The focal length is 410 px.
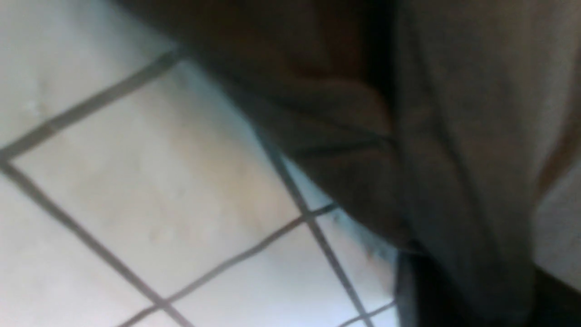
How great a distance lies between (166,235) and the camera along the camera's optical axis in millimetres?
92

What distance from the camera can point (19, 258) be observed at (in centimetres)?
8.3

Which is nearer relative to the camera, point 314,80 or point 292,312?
point 314,80

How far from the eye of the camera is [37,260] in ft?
0.277

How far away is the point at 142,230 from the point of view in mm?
89

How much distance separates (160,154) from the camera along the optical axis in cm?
8.1

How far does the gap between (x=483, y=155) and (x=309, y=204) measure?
0.134ft

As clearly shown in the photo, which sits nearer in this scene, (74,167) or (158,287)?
(74,167)

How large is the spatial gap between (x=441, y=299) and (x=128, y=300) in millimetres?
71

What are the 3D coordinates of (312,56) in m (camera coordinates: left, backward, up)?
(-0.003, -0.078, 0.021)

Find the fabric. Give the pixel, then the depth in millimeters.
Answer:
(431,136), 87 millimeters

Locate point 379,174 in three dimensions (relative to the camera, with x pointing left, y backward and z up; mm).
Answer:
(-18, -91, -1)

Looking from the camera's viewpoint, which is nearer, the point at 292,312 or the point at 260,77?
the point at 260,77

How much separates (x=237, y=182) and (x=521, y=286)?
6.4 cm

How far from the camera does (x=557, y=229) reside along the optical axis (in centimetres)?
13.7

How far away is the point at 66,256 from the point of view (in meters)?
0.086

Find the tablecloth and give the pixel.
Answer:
(159, 182)

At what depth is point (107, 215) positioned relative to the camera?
0.085 meters

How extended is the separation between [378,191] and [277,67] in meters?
0.037
